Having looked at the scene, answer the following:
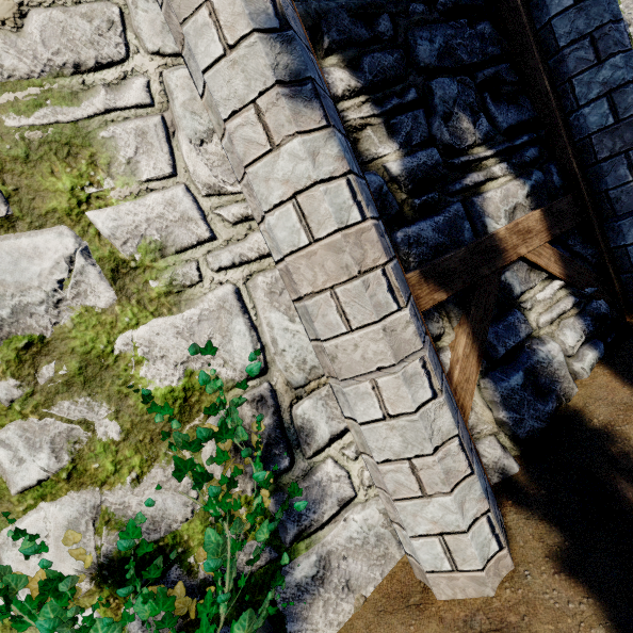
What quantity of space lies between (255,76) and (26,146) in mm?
1206

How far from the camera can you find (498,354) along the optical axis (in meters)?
2.57

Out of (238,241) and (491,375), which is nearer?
(238,241)

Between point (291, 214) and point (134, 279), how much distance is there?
93 centimetres

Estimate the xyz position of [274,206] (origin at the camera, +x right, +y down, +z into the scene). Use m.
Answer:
(-0.21, -0.56, 1.73)

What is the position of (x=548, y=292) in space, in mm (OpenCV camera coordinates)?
(1952, -202, 2842)

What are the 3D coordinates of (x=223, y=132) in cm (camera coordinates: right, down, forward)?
(-50, -99, 183)

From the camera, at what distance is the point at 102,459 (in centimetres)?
177

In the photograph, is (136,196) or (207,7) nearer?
(207,7)

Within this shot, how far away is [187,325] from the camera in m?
1.95

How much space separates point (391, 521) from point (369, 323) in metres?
1.34

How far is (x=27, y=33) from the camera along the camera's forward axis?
5.73 feet

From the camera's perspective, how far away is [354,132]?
2493mm

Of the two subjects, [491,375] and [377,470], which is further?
[491,375]

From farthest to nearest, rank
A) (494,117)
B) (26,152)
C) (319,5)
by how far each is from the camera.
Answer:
(494,117) > (319,5) > (26,152)

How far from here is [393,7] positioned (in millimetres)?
2558

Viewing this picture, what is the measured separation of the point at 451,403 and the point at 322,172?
57.5 inches

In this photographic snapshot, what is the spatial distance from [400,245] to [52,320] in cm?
215

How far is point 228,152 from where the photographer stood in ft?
6.15

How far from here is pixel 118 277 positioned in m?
1.84

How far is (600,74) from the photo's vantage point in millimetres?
2703

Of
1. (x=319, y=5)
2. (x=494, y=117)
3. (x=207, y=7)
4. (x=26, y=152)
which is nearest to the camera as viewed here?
(x=207, y=7)

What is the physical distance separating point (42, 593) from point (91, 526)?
35 centimetres
